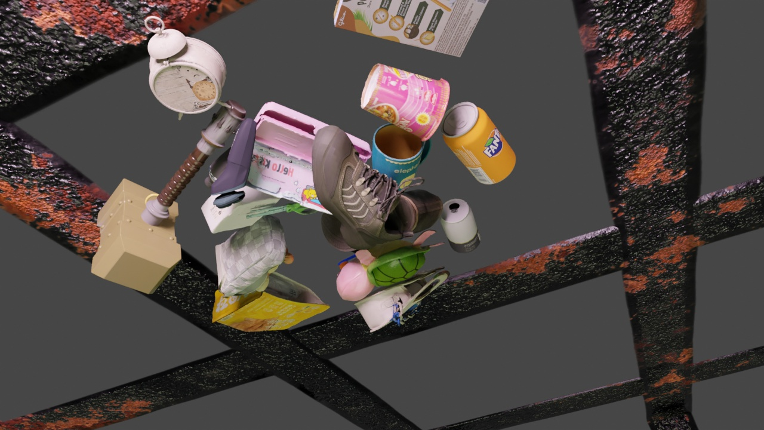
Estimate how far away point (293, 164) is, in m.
0.873
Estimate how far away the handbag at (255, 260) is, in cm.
106.5
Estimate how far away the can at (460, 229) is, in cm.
109.0
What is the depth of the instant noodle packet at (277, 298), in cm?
125.4
